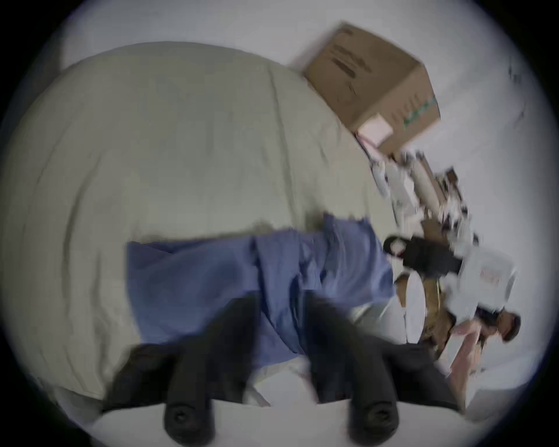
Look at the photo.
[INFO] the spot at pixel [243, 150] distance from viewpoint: 25.6 cm
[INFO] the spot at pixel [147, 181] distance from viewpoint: 16.0 cm
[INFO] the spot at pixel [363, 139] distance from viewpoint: 67.4 cm
